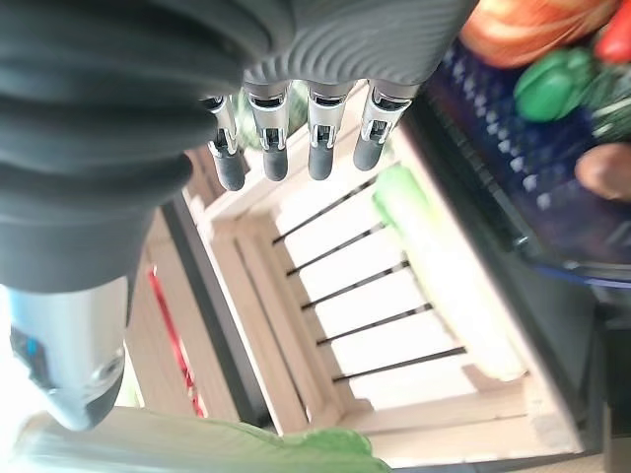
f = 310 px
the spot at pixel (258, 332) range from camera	55 cm
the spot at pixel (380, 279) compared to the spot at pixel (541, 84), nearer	the spot at pixel (541, 84)
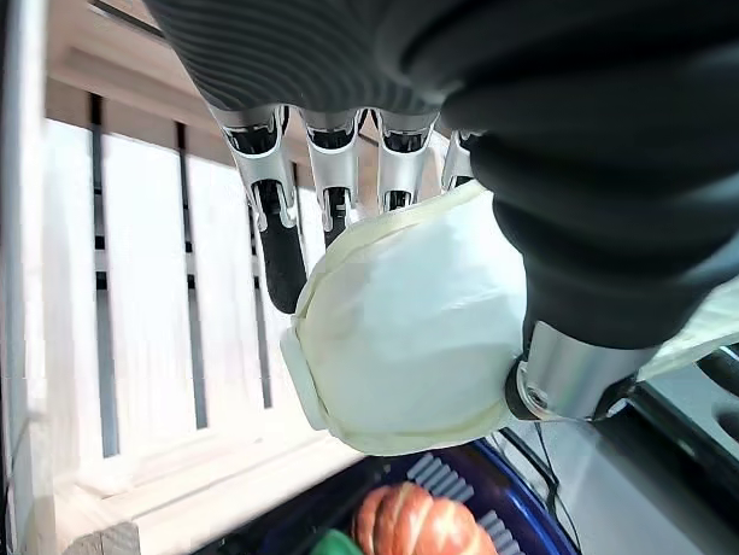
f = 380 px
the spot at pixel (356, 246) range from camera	11 cm
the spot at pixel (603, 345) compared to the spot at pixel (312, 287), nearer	the spot at pixel (603, 345)
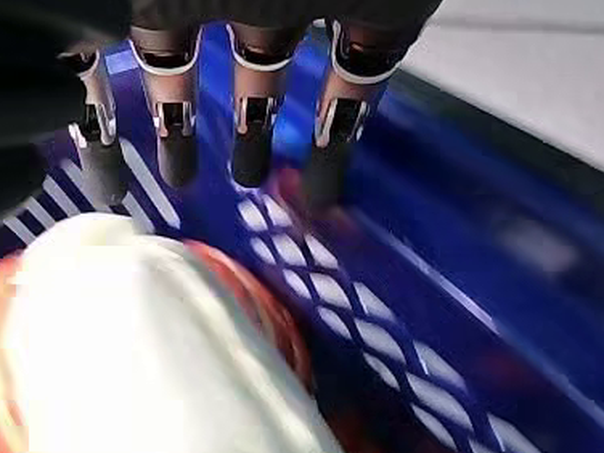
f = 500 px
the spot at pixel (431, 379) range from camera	20 cm
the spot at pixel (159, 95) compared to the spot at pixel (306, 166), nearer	the spot at pixel (159, 95)
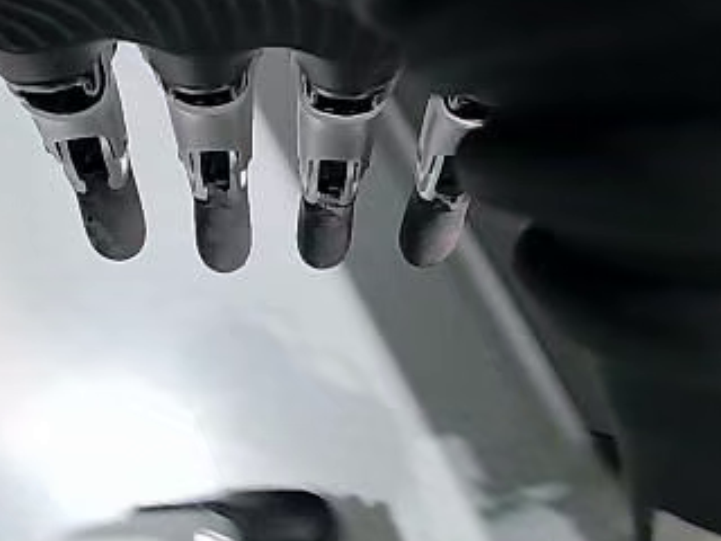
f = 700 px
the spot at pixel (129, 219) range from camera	17 cm
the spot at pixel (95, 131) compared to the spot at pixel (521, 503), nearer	the spot at pixel (95, 131)
